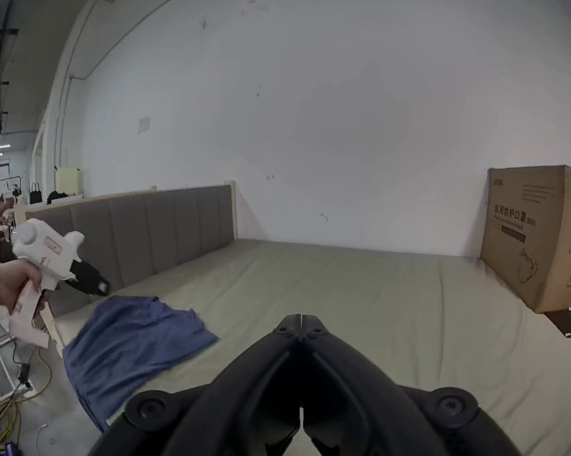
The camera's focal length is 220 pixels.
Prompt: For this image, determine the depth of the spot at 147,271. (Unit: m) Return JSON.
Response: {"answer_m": 0.805}

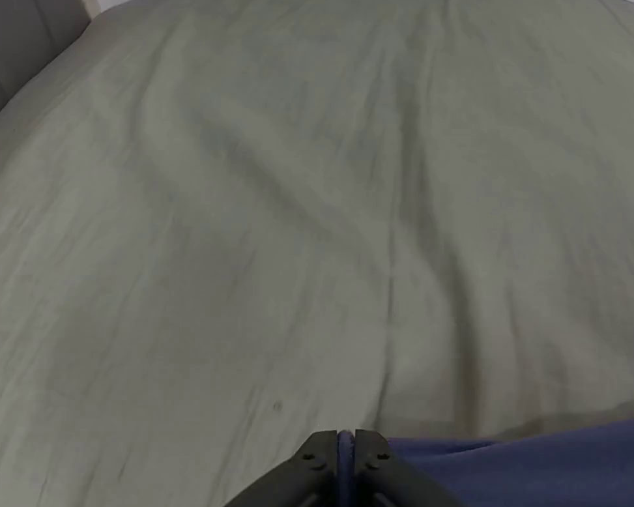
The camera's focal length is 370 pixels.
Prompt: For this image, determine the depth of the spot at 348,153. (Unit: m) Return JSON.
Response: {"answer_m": 0.208}

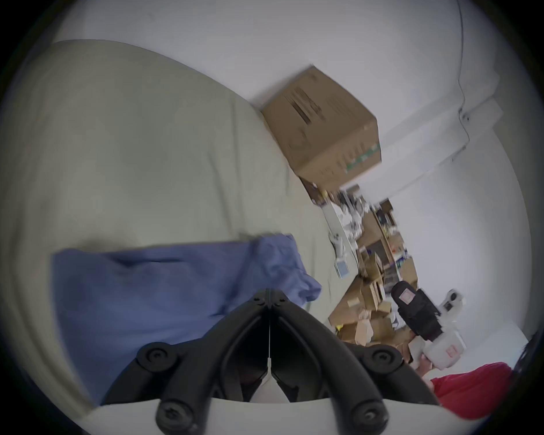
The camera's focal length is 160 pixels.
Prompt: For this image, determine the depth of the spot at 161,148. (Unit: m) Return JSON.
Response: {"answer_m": 0.251}

